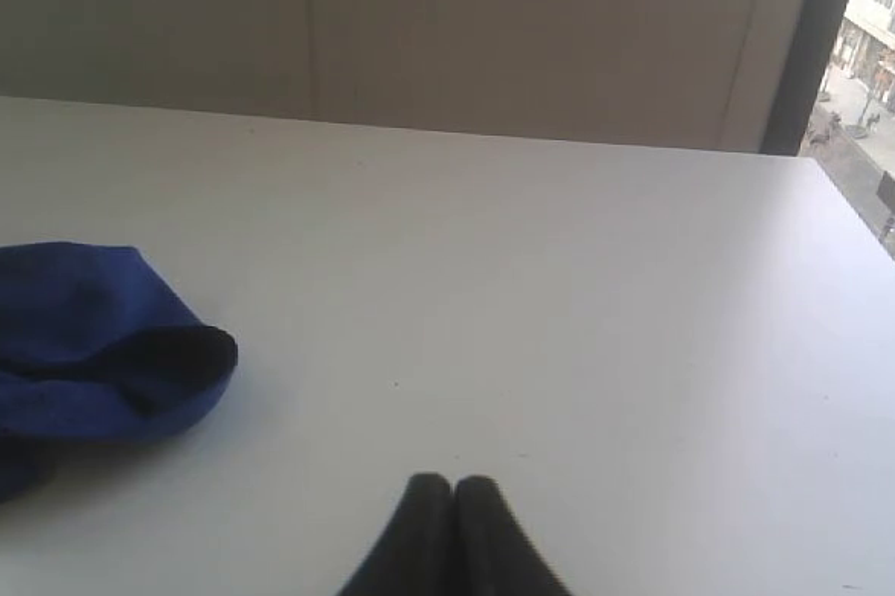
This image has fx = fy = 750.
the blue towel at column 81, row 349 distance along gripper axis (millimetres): 259
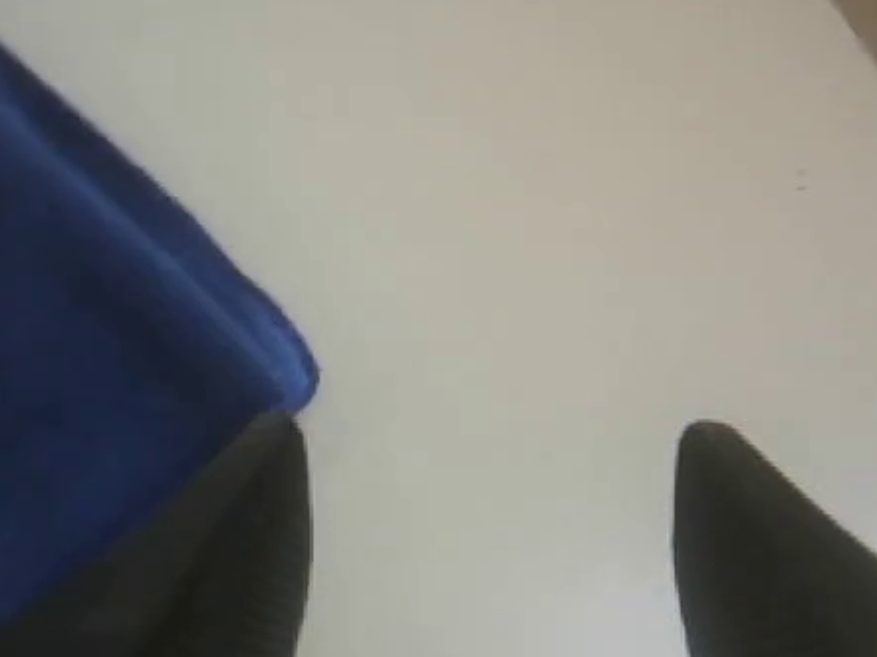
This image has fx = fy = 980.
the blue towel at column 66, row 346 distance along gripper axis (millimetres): 71
